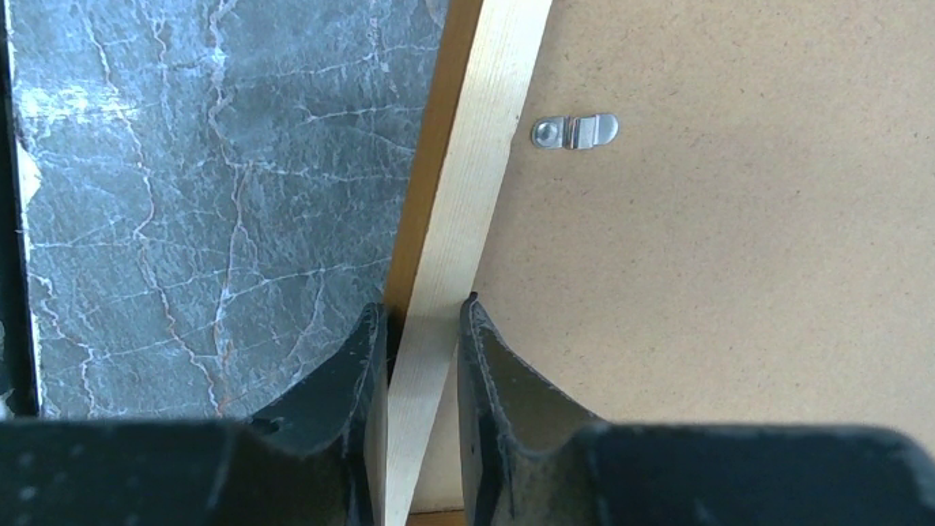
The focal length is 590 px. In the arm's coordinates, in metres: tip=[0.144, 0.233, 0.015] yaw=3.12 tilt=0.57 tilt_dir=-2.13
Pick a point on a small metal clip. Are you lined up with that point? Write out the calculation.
Small metal clip: at (565, 132)
Where the gripper would land: (426, 313)
Error right in the picture ~ 0.036 m
Error up in the picture ~ 0.044 m
Picture right, in the arm's axes = (cos(yaw), sin(yaw)) = (cos(3.12), sin(3.12)) = (-1.000, 0.022)
Picture up, in the arm's axes = (-sin(yaw), cos(yaw)) = (-0.022, -1.000)
Move = error right * picture right + error up * picture up = 0.036 * (-1.000, 0.022) + 0.044 * (-0.022, -1.000) = (-0.037, -0.043) m
Target = tip + move = (0.144, 0.233) + (-0.037, -0.043) = (0.107, 0.190) m
Length of the move = sqrt((-0.037)**2 + (-0.043)**2) = 0.057 m
Lined up (within 0.02 m)? 0.057 >= 0.02, so no
